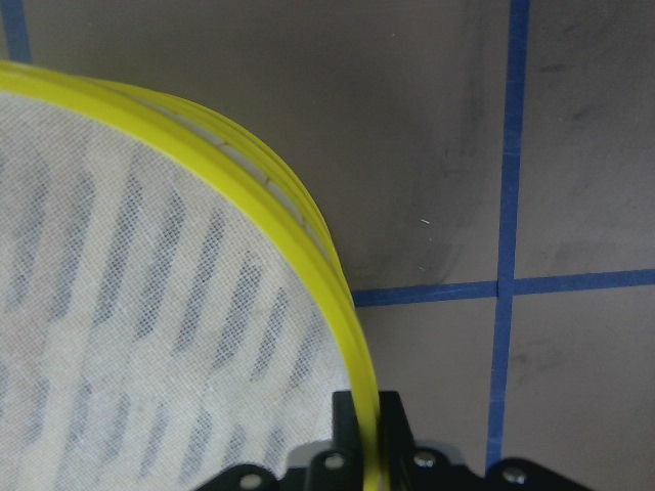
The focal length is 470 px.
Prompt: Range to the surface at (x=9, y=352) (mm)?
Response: 164 mm

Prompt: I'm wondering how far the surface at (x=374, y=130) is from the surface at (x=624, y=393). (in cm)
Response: 23.4 cm

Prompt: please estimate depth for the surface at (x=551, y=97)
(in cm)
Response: 25.0 cm

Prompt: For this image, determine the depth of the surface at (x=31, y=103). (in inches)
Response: 5.4 in

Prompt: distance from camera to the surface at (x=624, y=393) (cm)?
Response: 30.2 cm

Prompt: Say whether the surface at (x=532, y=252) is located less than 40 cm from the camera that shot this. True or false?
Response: True

